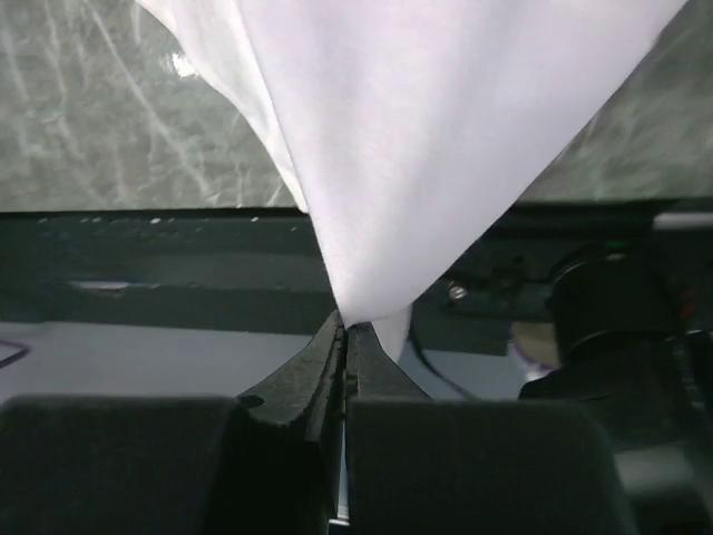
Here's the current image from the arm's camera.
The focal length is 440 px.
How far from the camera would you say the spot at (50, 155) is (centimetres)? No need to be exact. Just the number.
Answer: 29
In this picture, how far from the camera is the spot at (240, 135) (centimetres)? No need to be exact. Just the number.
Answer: 25
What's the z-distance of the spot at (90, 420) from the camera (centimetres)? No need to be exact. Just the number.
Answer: 3
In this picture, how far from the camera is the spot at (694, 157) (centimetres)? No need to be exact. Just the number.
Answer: 21
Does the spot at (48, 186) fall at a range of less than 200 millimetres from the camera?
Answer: nope
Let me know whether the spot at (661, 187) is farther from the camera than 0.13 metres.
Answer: yep
